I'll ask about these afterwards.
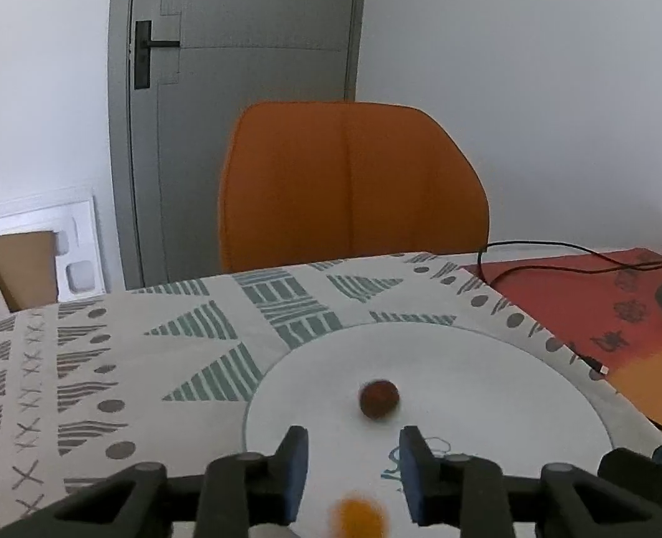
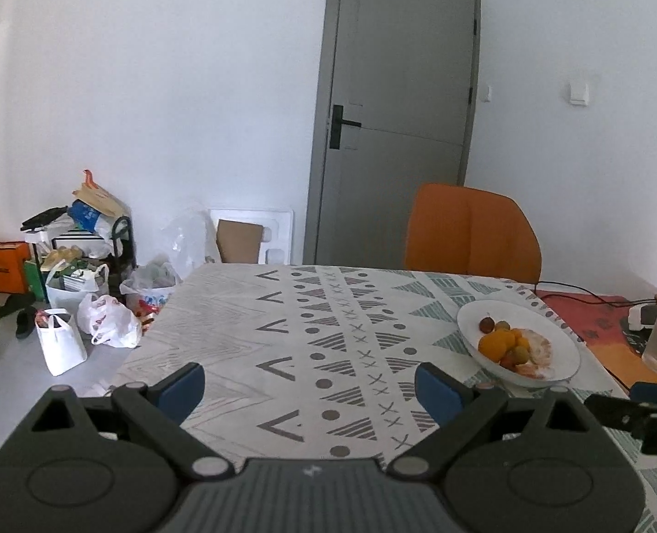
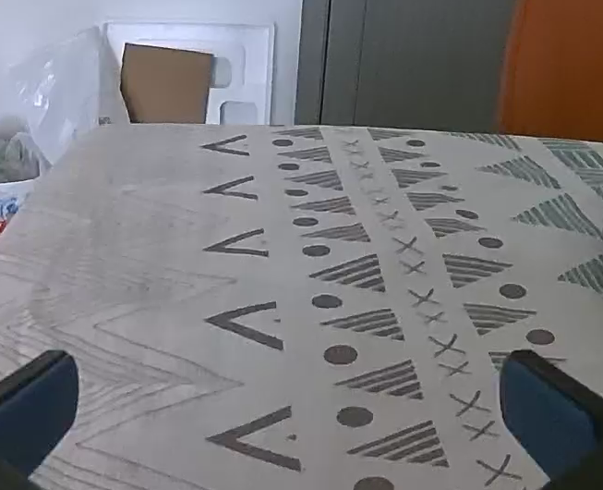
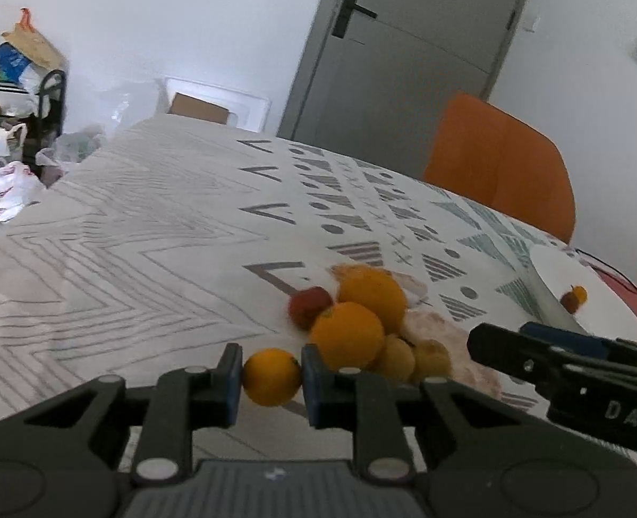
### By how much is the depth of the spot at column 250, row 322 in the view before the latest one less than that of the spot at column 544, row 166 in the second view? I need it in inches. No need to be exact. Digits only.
31

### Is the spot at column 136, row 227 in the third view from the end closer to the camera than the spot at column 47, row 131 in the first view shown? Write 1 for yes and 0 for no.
0

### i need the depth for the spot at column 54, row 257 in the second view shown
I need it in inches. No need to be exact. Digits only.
59

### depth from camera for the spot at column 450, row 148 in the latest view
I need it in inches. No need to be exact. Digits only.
30

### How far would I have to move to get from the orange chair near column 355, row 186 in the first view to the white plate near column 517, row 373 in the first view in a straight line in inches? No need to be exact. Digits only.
21

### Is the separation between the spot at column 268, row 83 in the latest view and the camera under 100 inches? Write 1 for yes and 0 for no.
1

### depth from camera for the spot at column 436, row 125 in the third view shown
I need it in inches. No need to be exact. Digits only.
77

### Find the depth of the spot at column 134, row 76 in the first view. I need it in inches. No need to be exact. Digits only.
53

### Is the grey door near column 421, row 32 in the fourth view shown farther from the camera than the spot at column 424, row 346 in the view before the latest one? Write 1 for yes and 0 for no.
1

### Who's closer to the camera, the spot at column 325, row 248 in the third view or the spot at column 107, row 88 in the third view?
spot at column 325, row 248 in the third view

